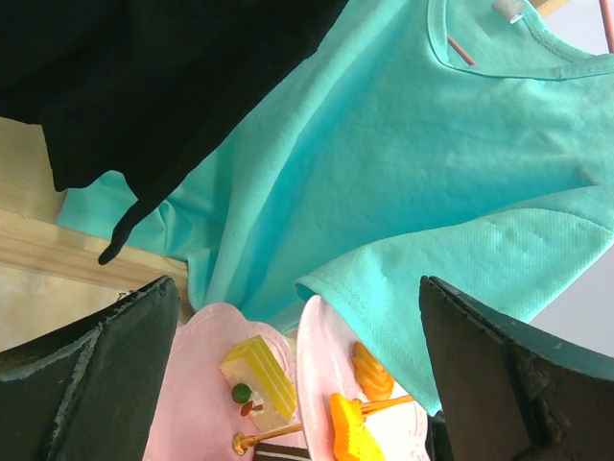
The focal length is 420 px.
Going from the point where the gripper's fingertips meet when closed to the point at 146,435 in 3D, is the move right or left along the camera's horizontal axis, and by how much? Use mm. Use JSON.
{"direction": "left", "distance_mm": 43}

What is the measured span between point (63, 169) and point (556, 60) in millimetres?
357

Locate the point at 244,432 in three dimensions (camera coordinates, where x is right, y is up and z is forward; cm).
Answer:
(-4.7, -15.1, 30.8)

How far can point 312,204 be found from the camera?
1.208ft

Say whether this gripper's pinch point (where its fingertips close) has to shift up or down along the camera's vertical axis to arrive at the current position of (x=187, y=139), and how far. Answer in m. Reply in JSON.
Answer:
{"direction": "up", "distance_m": 0.078}

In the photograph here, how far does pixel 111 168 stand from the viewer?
0.325 metres

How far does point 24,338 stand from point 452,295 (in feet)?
1.082

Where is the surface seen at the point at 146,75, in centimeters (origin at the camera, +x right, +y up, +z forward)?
(-10.1, 9.7, 25.6)

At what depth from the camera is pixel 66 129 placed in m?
0.275

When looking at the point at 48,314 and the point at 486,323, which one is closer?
the point at 486,323

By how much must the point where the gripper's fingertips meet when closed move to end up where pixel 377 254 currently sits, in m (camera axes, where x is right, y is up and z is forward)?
(0.048, 0.004, 0.114)

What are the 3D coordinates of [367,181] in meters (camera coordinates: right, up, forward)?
(0.049, 0.039, 0.334)

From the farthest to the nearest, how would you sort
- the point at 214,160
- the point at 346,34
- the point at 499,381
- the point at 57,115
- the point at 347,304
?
the point at 214,160
the point at 346,34
the point at 57,115
the point at 347,304
the point at 499,381

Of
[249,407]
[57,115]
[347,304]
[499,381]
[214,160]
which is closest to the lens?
[499,381]

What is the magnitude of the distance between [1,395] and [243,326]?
29.1 cm

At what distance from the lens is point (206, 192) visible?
1.515 ft

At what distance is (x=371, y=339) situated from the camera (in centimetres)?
23.9

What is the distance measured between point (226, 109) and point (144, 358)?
158 mm

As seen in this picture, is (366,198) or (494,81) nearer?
(494,81)

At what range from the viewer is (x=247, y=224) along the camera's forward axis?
39.3 cm

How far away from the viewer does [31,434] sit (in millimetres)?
66

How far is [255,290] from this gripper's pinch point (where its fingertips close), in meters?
0.272

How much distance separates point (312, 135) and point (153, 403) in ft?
0.964

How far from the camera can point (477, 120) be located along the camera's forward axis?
28.1 cm

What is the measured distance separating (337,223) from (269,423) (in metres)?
0.166

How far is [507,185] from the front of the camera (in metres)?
0.263

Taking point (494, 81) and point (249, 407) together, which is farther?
point (249, 407)
